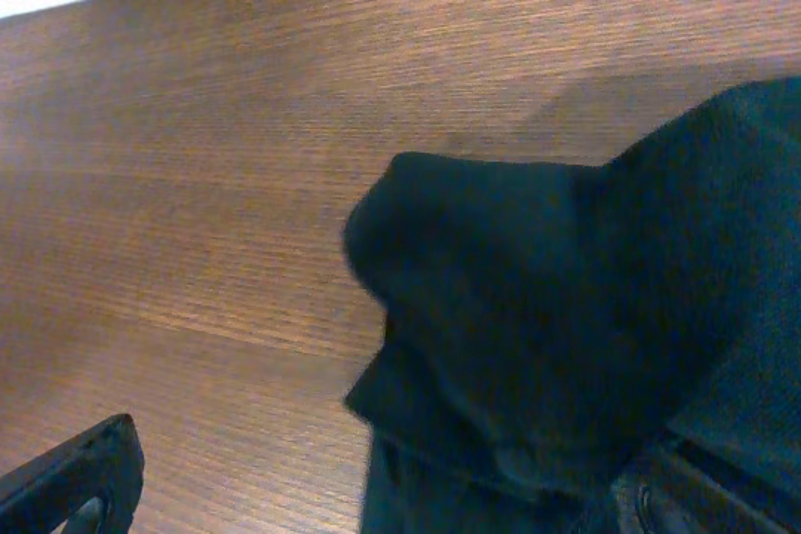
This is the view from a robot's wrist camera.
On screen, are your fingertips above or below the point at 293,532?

Above.

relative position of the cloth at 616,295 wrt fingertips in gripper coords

Right: 6.0 cm, up: 1.4 cm, forward: 3.3 cm.

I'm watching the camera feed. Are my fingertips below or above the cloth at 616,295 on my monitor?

Below.

